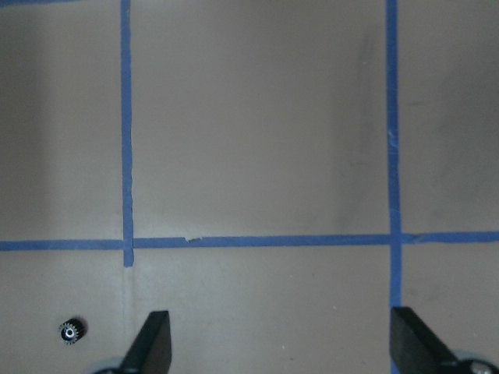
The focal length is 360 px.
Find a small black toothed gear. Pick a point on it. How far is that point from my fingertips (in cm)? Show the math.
Where the fingertips would meet: at (277, 317), depth ≈ 16.0 cm
Small black toothed gear: at (72, 330), depth ≈ 34.5 cm
Forward = object depth - fingertip depth = 34.5 - 16.0 = 18.5 cm
Right of the fingertips ≈ -18.3 cm
Down from the fingertips ≈ 8.0 cm
Distance = √(forward² + right² + down²) = √(18.5² + (-18.3)² + 8.0²) = 27.2 cm
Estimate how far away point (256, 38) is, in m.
0.332
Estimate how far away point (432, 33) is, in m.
0.319
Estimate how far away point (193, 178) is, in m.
0.339
